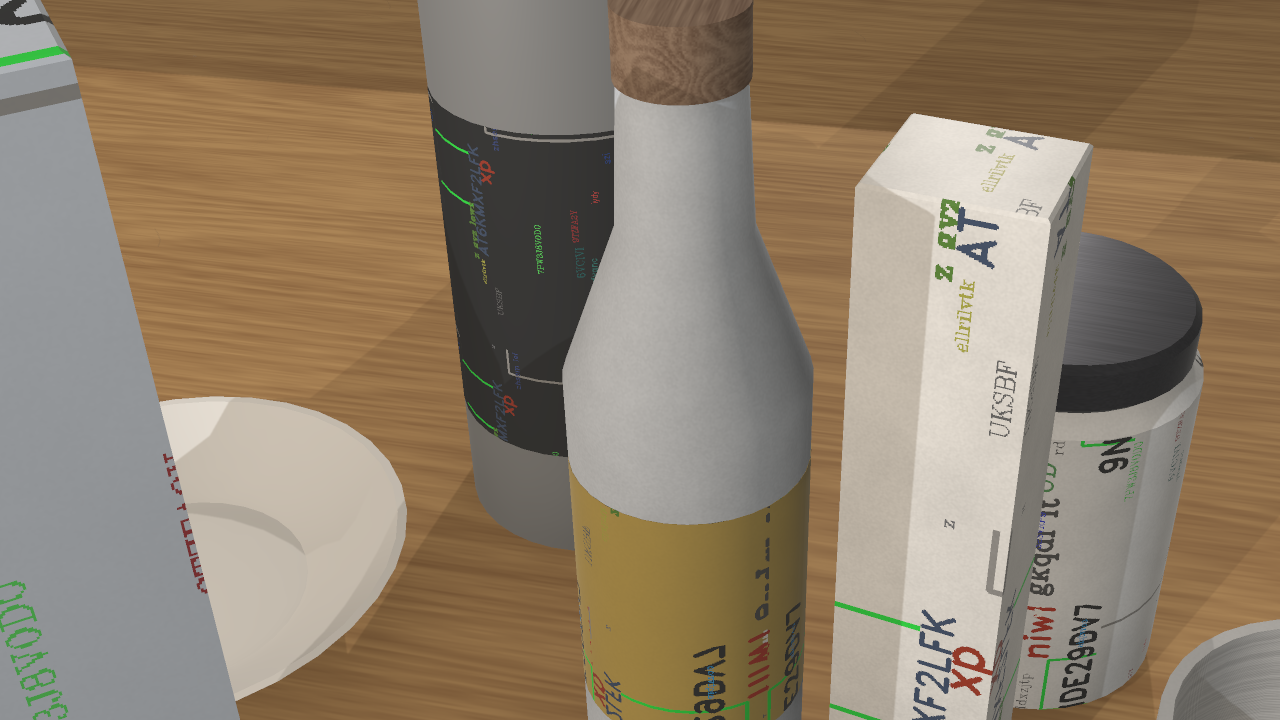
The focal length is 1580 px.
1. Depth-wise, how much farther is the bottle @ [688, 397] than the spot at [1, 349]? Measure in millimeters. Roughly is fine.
177 millimetres
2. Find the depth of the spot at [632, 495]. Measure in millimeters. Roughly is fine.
366 millimetres
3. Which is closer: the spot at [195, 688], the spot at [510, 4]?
the spot at [195, 688]
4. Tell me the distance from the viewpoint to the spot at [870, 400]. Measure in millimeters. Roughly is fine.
355 millimetres
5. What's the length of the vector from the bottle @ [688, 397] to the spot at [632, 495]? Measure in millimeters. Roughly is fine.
30 millimetres
